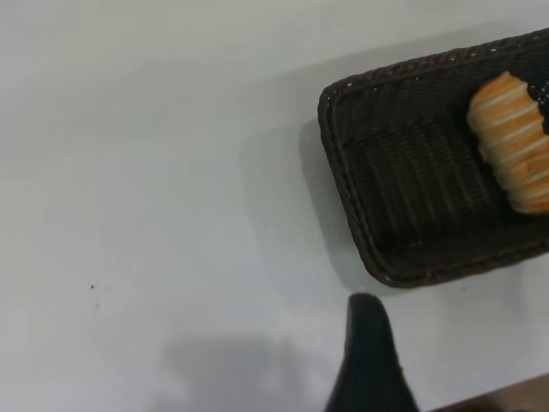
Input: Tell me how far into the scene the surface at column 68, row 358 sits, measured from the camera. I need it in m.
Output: Roughly 0.507 m.
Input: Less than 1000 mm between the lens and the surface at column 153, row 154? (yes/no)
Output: yes
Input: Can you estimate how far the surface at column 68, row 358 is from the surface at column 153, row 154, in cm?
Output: Around 22.0 cm, point to point.
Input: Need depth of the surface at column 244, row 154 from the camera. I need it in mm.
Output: Roughly 570 mm from the viewpoint.
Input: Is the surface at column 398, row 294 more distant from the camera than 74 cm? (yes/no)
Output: no
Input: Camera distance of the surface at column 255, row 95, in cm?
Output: 58.8 cm from the camera.
